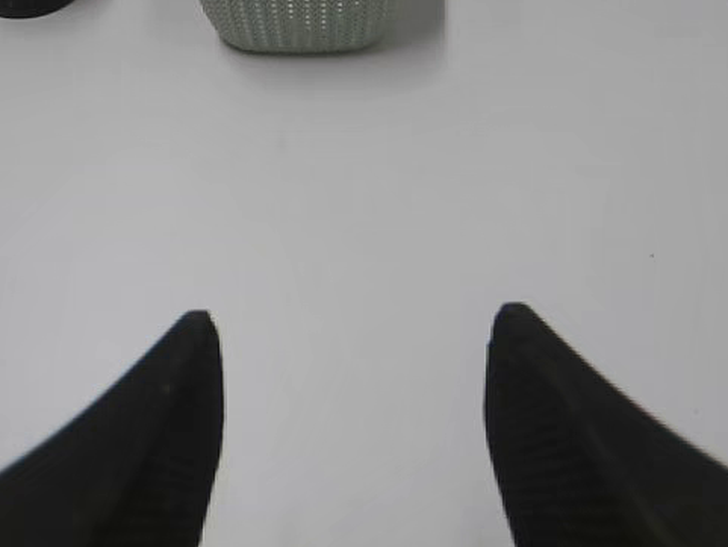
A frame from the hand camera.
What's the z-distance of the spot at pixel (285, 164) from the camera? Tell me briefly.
The spot at pixel (285, 164) lies at roughly 0.429 meters from the camera.

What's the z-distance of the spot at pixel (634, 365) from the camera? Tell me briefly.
The spot at pixel (634, 365) lies at roughly 0.359 meters from the camera.

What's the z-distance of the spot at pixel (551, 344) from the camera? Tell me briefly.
The spot at pixel (551, 344) lies at roughly 0.104 meters from the camera.

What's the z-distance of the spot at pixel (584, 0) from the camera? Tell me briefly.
The spot at pixel (584, 0) lies at roughly 0.510 meters from the camera.

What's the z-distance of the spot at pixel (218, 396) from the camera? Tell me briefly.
The spot at pixel (218, 396) lies at roughly 0.118 meters from the camera.

